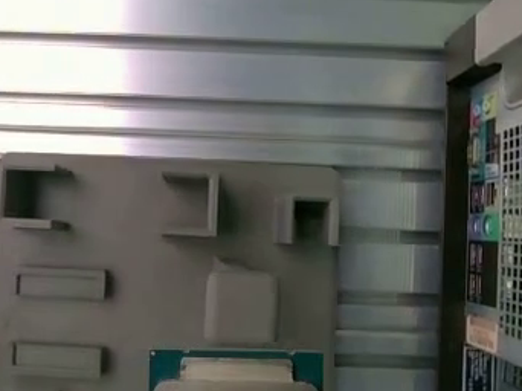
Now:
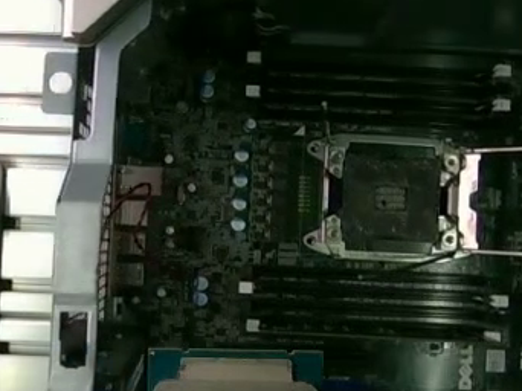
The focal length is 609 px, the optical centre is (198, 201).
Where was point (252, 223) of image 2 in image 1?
out of view
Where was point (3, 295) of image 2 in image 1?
[347, 308]
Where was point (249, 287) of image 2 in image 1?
out of view
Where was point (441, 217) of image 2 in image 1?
out of view
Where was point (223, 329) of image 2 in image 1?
out of view
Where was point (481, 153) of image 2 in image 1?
out of view
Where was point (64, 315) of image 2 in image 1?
out of view
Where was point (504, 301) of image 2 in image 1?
out of view
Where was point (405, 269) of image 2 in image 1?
out of view
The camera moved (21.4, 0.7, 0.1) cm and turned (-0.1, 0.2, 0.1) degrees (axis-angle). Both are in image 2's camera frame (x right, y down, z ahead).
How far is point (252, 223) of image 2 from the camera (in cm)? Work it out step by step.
Match in image 1: out of view, so can't triangulate
Depth by eye ≈ 36.6 cm
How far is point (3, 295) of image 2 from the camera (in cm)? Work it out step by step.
Match in image 1: (347, 308)
Lens distortion: small
Corrected for the turn = (347, 308) rotated by (0.1, -0.2, -0.1) degrees = (345, 307)
Parallax in x = 345 − 3 = 342 px
Pixels from centre = 345 − 198 = 147 px
Depth = (focal length × move right − pixels from centre × move ahead) ÷ parallax = (609 × 21.4 − 147 × 0.1) ÷ 342 = (13032.6 − 14.7) ÷ 342 = 13017.9 ÷ 342 = 38.1 cm
